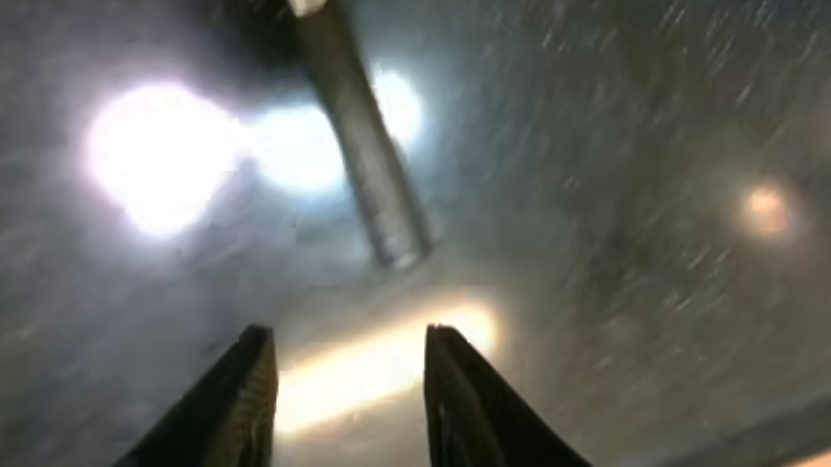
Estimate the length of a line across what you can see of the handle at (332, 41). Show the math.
True size ≈ 1.3 cm
Endpoints: (304, 52), (349, 35)
Size in pixels = √((349 − 304)² + (52 − 35)²) = 48 px
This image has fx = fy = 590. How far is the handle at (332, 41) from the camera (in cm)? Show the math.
Depth = focal length × true size / size in pixels = 590 × 1.3 / 48 = 16.0 cm
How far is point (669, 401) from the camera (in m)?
0.219
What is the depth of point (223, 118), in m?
0.162
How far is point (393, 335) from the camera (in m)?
0.195
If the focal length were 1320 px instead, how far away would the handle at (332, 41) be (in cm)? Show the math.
Depth = focal length × true size / size in pixels = 1320 × 1.3 / 48 = 35.8 cm
